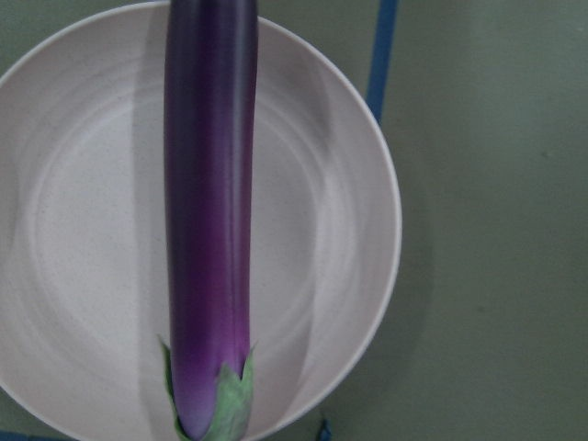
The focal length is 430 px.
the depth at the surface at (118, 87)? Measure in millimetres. 229
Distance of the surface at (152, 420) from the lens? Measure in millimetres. 221
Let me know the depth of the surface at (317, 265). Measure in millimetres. 230
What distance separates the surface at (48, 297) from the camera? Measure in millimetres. 227
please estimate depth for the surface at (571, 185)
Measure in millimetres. 232
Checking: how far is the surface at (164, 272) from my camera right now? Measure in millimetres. 232
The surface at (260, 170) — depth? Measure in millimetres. 232
